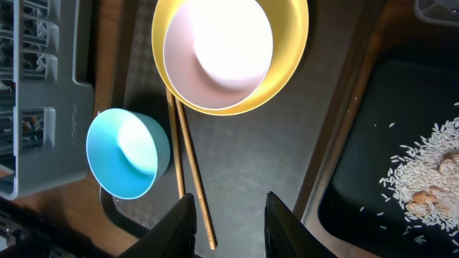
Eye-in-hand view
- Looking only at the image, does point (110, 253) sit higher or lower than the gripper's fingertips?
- Lower.
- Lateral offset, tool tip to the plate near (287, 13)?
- Right by 6.2 cm.
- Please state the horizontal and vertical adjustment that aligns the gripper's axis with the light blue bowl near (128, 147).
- Left by 15.2 cm; down by 10.3 cm.
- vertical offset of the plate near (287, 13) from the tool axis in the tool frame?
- Up by 8.0 cm.
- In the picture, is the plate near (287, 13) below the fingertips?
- No.
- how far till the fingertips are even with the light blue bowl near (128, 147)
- Approximately 23.4 cm.
